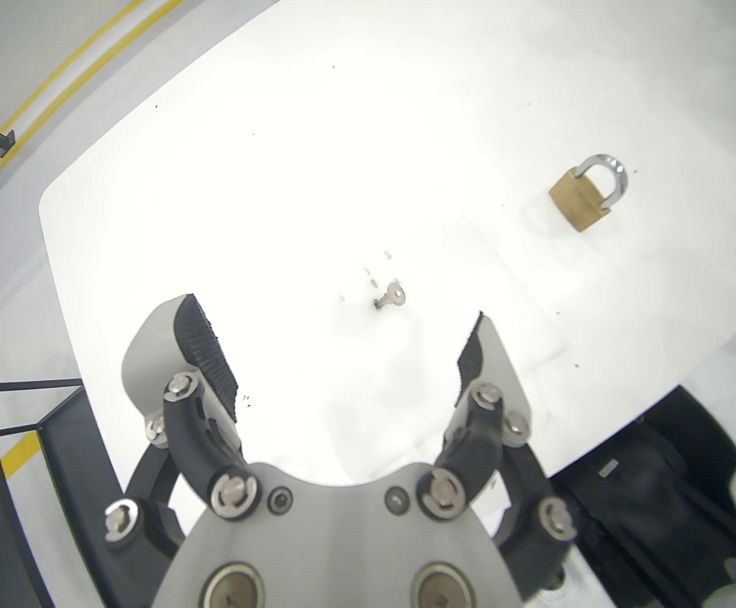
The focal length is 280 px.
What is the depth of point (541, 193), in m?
0.237
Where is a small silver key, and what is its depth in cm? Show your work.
Location: (393, 296)
Edges: (375, 307), (402, 290)
Apparent size = sqrt((402 - 375)**2 + (307 - 290)**2) = 32 px
Physical size ~ 2.8 cm
Depth = focal length * physical size / apparent size = 280 * 2.8 / 32 = 24.5 cm
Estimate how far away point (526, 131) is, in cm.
24.7
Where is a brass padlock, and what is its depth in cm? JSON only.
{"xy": [584, 195], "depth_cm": 20.2}
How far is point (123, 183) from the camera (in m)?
0.325
